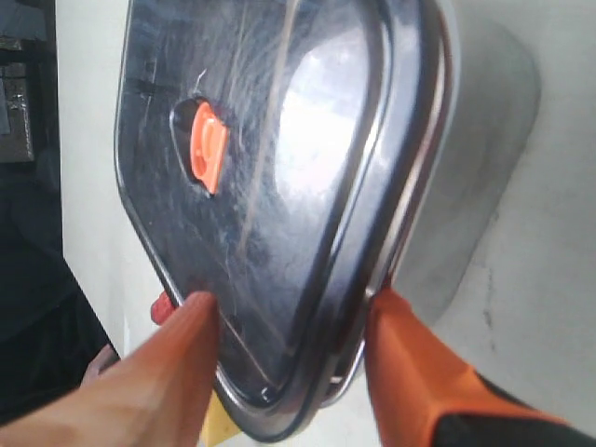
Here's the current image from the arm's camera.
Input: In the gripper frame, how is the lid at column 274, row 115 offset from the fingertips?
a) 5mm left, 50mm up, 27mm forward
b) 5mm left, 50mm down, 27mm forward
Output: a
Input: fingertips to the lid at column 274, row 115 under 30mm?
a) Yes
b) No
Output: b
